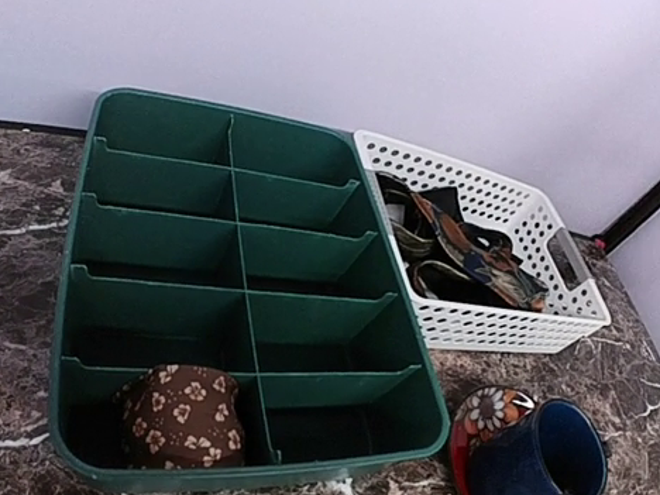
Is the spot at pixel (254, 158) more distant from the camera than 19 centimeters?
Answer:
Yes
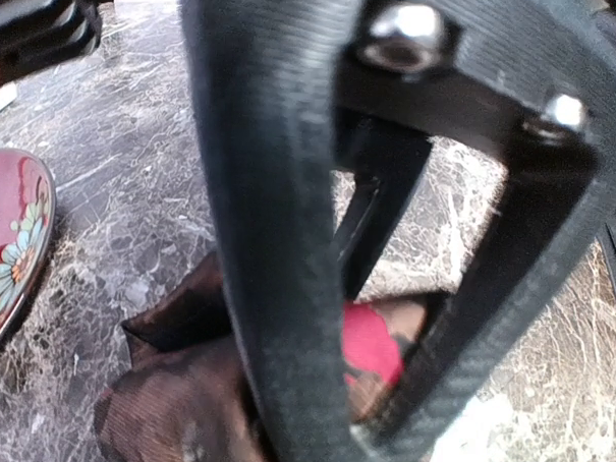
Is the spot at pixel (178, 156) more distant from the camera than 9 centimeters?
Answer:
Yes
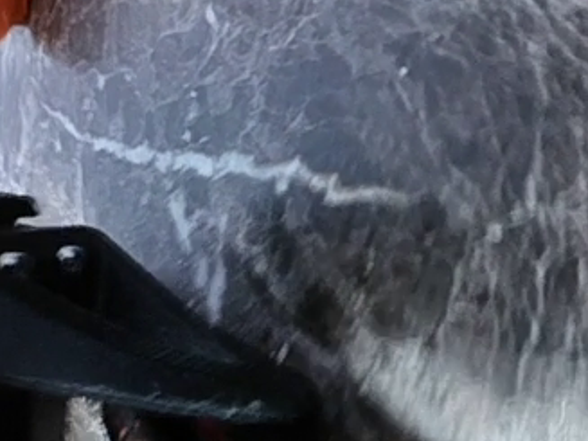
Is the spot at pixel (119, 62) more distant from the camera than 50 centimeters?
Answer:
No
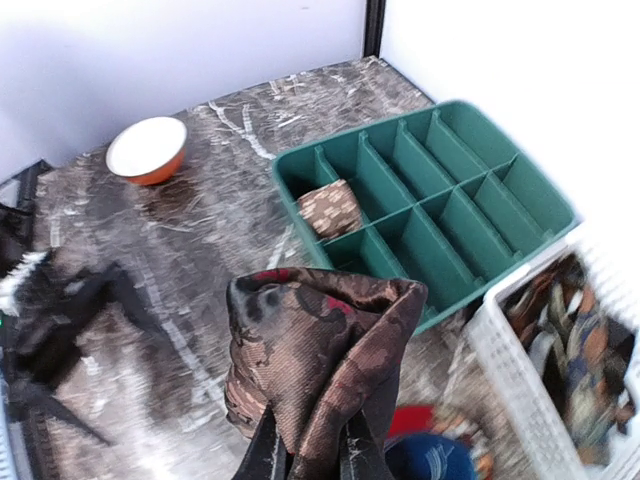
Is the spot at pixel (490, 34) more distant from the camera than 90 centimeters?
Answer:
No
